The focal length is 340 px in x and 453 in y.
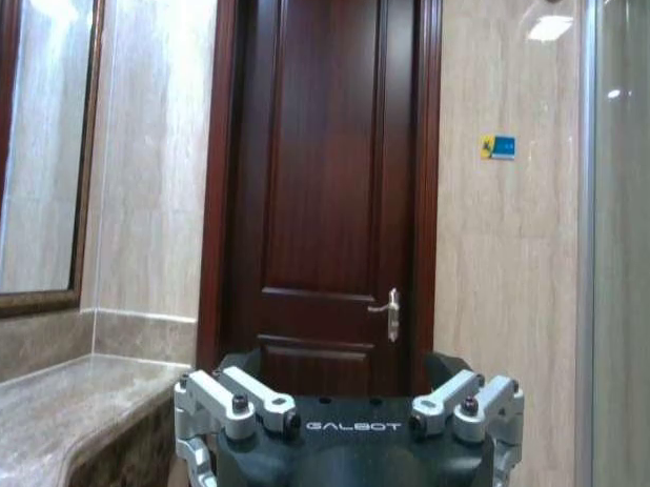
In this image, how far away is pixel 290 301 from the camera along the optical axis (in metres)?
1.276

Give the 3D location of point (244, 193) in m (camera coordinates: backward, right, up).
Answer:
(-1.306, -0.304, 0.146)

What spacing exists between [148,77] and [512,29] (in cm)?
133.5

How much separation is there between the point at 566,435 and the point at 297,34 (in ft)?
4.757

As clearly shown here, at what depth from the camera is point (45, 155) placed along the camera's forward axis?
1.230 meters

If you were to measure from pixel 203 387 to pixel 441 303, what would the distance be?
112.3 cm

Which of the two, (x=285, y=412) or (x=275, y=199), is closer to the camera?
(x=285, y=412)

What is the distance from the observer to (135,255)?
1204mm

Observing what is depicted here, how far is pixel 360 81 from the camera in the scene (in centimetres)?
133.0

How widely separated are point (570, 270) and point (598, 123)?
390 millimetres

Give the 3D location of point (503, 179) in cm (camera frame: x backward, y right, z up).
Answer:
(-119.5, 62.9, 17.0)

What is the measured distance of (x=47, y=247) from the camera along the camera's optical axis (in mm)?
1205

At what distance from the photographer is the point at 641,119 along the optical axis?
1124 mm

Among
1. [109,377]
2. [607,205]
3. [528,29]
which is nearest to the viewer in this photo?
[109,377]

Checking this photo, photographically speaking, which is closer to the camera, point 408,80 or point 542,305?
point 542,305

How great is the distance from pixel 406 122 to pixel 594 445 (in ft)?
3.358

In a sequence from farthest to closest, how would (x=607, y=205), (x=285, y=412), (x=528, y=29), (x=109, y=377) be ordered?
(x=528, y=29), (x=607, y=205), (x=109, y=377), (x=285, y=412)

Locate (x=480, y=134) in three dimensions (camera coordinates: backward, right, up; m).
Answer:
(-1.210, 0.553, 0.293)

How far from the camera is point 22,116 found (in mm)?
1239

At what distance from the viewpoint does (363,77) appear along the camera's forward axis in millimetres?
1330

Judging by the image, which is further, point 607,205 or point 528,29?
point 528,29

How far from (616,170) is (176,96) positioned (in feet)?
5.041

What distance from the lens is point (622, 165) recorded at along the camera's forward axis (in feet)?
3.697
